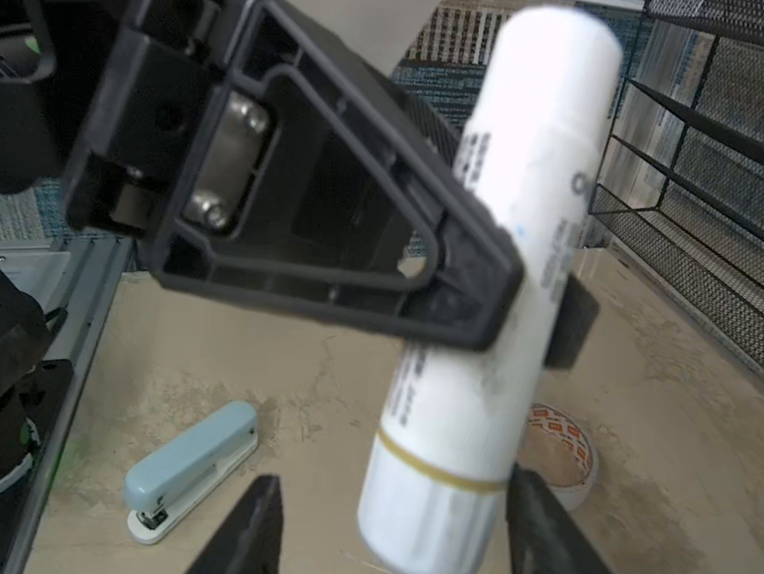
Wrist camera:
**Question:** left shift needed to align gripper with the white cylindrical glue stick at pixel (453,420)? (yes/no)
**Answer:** No.

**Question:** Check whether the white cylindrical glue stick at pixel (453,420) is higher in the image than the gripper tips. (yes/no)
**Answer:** Yes.

